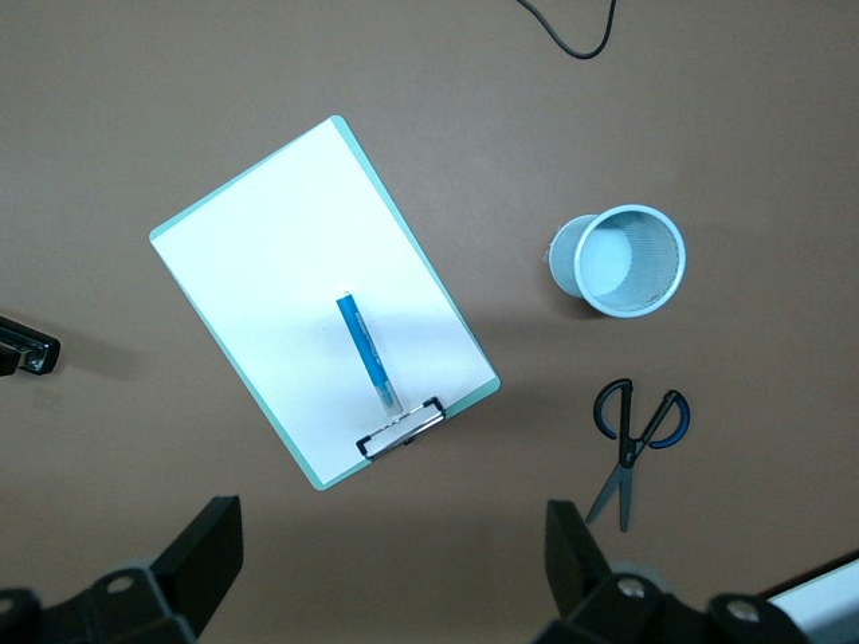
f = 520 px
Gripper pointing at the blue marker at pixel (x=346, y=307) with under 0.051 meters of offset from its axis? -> no
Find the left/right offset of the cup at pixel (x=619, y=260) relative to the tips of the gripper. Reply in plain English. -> The side-to-side move that centers the gripper on the cup at pixel (x=619, y=260) is 0.195 meters to the right.
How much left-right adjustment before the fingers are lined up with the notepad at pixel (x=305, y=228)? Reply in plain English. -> With respect to the gripper tips, the lateral displacement of the notepad at pixel (x=305, y=228) is 0.109 meters to the left.
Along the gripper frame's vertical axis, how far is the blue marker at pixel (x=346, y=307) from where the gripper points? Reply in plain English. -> The TCP, moving up or down in the gripper's frame to center on the blue marker at pixel (x=346, y=307), needs to go 0.037 meters up.
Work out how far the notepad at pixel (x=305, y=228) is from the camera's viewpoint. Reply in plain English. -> The z-distance from the camera to the notepad at pixel (x=305, y=228) is 0.503 meters.
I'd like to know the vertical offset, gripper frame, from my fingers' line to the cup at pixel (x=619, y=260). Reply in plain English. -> The vertical component of the cup at pixel (x=619, y=260)'s offset from the gripper axis, in the wrist image, is 0.081 meters up.
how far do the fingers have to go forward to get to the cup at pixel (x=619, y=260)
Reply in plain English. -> Depth-wise, along the approach, the cup at pixel (x=619, y=260) lies in front of the fingers by 0.349 meters.
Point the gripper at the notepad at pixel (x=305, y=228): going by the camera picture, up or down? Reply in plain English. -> In the gripper's camera frame, the direction toward the notepad at pixel (x=305, y=228) is up.
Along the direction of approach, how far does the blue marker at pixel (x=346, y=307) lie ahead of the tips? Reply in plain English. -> In the gripper's forward direction, the gap from the tips to the blue marker at pixel (x=346, y=307) measures 0.341 meters.
